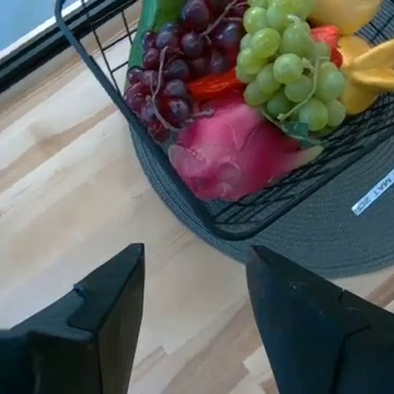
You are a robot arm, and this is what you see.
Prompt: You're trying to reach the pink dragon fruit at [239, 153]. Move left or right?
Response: right

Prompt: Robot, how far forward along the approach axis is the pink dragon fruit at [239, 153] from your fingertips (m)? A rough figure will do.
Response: 0.17

